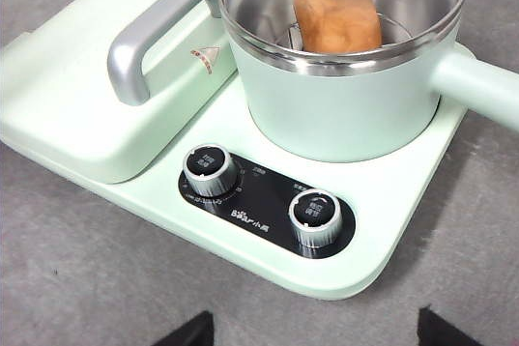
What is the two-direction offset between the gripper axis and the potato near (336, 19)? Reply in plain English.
Jog 1.4 cm to the right and 9.0 cm up.

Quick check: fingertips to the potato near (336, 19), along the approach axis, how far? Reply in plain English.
About 19.8 cm.

